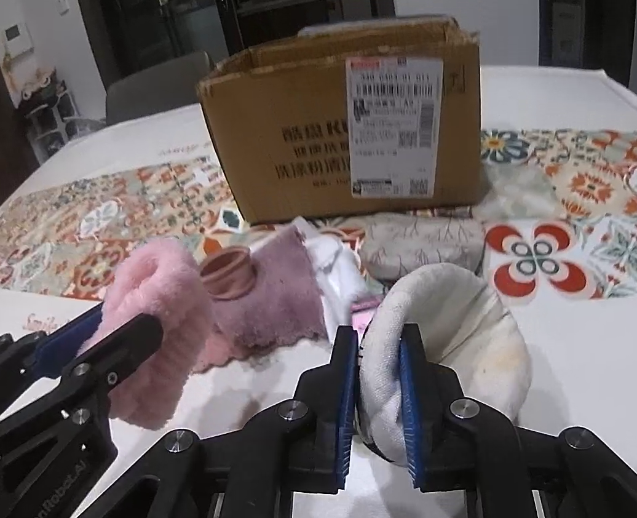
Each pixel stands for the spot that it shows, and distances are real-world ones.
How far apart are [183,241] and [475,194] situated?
30.0 centimetres

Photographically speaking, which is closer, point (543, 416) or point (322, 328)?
point (543, 416)

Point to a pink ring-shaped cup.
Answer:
(228, 276)

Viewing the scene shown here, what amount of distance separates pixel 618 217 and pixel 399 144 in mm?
220

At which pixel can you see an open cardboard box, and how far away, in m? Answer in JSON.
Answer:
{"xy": [345, 133], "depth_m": 0.294}

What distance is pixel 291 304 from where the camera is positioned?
0.265 meters

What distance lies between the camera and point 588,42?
7.688 feet

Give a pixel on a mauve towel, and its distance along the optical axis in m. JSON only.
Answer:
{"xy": [272, 304], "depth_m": 0.269}

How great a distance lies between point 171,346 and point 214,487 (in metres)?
0.103

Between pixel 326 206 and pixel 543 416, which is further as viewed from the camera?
pixel 326 206

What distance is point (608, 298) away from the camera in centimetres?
21.8

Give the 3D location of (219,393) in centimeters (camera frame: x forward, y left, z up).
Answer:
(24.9, 7.1, -9.3)

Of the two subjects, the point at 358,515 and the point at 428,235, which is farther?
the point at 428,235

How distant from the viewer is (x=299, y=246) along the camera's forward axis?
296mm

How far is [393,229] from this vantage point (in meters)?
0.306

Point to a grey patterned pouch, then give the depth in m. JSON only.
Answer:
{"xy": [423, 246], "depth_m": 0.273}

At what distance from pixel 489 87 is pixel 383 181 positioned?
38.1 cm

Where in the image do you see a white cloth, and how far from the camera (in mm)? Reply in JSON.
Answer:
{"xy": [336, 274], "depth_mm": 286}

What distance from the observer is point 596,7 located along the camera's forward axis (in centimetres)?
200.5

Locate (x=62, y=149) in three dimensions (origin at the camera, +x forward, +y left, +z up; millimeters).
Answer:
(917, 785, 304)

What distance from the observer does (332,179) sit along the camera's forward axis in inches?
12.86

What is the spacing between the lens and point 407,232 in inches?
11.92
